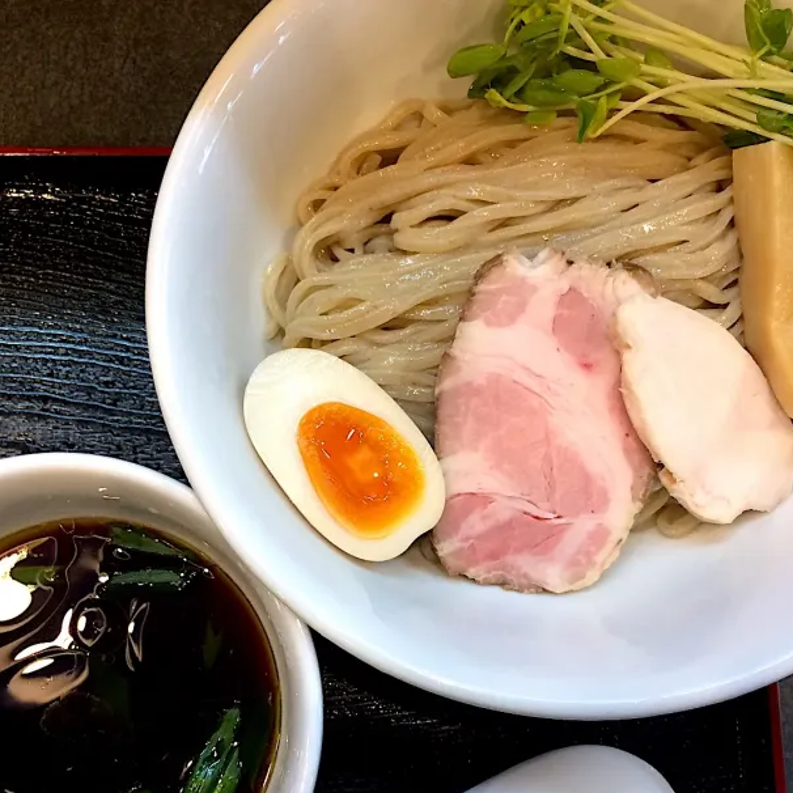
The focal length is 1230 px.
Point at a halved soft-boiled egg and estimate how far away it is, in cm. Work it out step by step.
Pixel: (344, 452)
Endpoints: (263, 363), (418, 535)
Apparent size = sqrt((418 - 263)**2 + (535 - 363)**2) = 232 px
Actual size ~ 5.3 cm
Depth = focal length * actual size / apparent size = 1230 * 5.3 / 232 = 28.1 cm
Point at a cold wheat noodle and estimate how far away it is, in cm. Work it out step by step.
Pixel: (480, 210)
Endpoints: (268, 268), (732, 194)
Apparent size = sqrt((732 - 268)**2 + (268 - 194)**2) = 470 px
Actual size ~ 11.8 cm
Depth = focal length * actual size / apparent size = 1230 * 11.8 / 470 = 30.9 cm
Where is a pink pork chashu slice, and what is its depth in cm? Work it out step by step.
Pixel: (538, 429)
Endpoints: (533, 589), (546, 251)
Apparent size = sqrt((546 - 533)**2 + (589 - 251)**2) = 338 px
Actual size ~ 8.2 cm
Depth = focal length * actual size / apparent size = 1230 * 8.2 / 338 = 29.8 cm
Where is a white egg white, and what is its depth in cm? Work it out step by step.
Pixel: (284, 459)
Endpoints: (263, 363), (415, 538)
Apparent size = sqrt((415 - 263)**2 + (538 - 363)**2) = 232 px
Actual size ~ 5.3 cm
Depth = focal length * actual size / apparent size = 1230 * 5.3 / 232 = 28.1 cm
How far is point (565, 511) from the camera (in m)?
0.30
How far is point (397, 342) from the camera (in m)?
0.31
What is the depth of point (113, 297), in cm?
32.6
